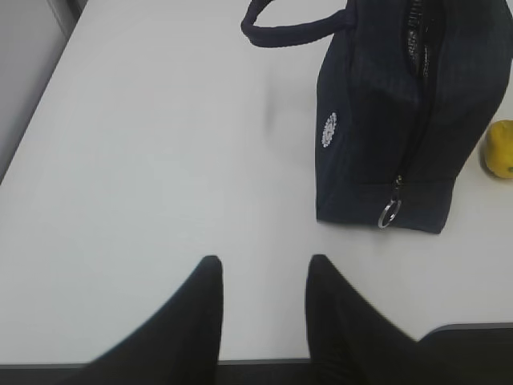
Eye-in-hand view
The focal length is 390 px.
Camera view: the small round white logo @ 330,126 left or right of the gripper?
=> right
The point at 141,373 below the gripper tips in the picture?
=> yep
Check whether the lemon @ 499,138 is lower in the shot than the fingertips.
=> nope
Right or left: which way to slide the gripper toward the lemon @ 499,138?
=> right
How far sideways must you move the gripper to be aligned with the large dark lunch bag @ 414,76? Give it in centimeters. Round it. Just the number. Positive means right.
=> 11
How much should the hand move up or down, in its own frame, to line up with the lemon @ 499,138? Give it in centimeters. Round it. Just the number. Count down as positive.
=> 4
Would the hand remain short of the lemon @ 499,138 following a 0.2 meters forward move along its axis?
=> yep
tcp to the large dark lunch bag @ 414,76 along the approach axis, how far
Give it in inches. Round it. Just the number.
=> 8
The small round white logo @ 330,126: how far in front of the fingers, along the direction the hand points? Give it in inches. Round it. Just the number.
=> 12
